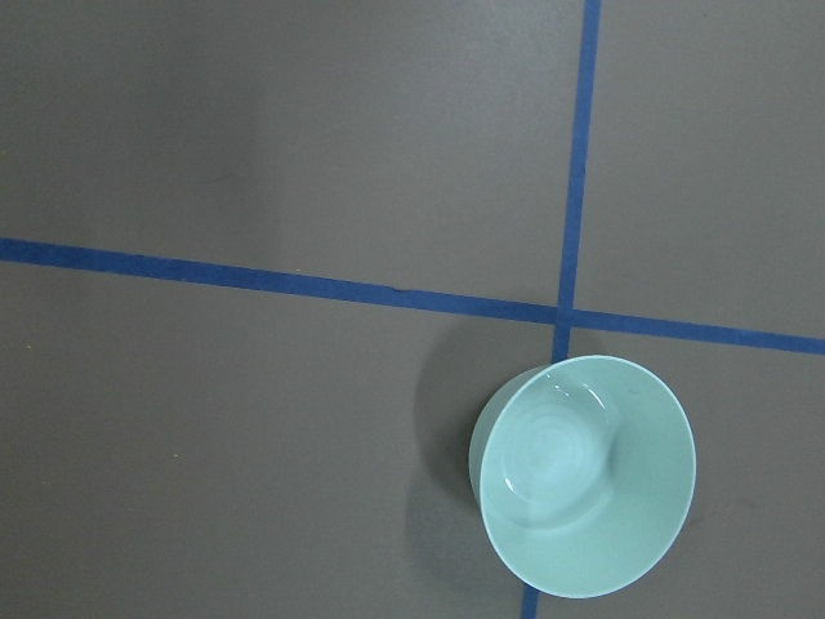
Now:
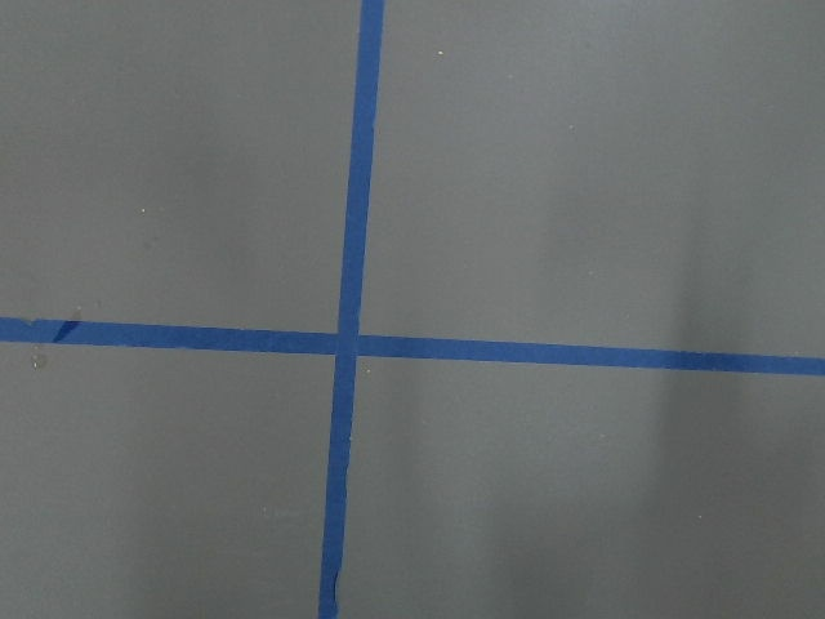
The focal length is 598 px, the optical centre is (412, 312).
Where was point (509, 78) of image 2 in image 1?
out of view
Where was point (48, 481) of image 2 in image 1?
out of view
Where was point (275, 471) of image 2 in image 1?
out of view
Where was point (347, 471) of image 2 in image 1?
out of view
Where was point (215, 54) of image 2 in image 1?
out of view
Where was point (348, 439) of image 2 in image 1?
out of view
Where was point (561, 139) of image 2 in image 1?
out of view
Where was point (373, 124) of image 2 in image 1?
out of view
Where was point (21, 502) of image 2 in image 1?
out of view
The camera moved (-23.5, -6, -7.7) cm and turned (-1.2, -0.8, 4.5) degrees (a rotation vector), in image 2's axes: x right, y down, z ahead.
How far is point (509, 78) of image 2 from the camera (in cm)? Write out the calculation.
In image 1: out of view, so can't triangulate
Depth by eye: about 33.5 cm
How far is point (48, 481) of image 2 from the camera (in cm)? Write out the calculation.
In image 1: out of view, so can't triangulate
Depth by eye: about 29.0 cm
